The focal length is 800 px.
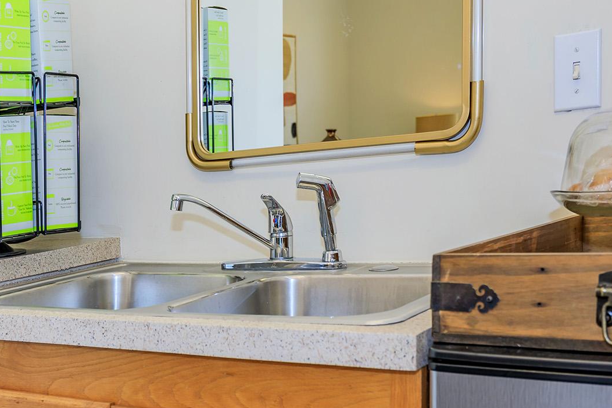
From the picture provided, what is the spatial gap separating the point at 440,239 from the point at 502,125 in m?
0.24

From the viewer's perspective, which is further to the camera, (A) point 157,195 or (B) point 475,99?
(A) point 157,195

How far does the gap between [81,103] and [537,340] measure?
4.69ft

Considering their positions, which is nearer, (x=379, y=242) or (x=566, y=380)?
(x=566, y=380)

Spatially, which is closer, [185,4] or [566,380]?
[566,380]

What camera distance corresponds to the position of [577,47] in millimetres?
1445

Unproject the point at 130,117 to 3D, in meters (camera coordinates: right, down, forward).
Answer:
(-0.42, -0.21, 1.91)

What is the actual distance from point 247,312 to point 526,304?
68cm

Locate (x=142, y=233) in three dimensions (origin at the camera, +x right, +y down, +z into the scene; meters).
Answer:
(-0.40, 0.07, 1.89)

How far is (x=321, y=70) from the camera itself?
1691 mm

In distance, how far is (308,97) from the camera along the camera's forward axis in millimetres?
1704

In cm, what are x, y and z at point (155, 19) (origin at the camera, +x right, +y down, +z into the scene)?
(-36, -43, 188)

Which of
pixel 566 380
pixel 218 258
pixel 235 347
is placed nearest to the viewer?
pixel 566 380

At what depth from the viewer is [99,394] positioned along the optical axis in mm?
1172

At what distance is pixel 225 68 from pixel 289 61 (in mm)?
164

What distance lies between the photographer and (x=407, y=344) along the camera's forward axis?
94cm

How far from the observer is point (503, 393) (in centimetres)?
90

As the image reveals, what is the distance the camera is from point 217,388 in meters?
1.08

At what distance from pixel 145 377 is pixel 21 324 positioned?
0.80 ft

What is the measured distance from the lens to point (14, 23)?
161cm

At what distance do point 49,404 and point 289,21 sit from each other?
3.12ft

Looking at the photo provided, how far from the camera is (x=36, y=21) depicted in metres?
1.66

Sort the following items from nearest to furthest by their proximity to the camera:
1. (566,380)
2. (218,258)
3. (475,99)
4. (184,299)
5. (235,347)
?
(566,380)
(235,347)
(184,299)
(475,99)
(218,258)
